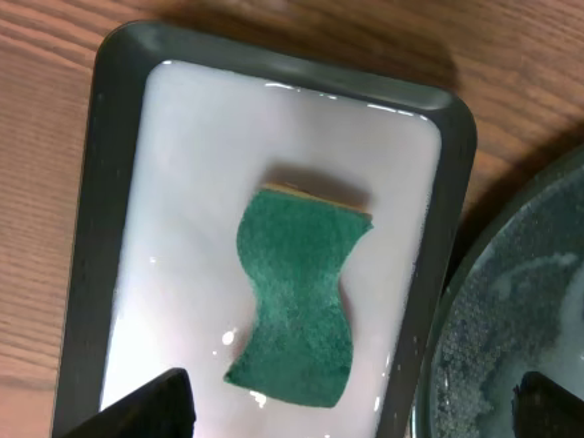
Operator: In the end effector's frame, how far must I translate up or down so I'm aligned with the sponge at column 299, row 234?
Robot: Down 25 mm
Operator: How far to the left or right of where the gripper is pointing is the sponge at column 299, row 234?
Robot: Left 28 mm
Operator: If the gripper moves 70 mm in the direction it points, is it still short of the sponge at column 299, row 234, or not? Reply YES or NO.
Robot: YES
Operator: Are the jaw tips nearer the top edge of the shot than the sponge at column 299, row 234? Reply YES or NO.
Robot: NO
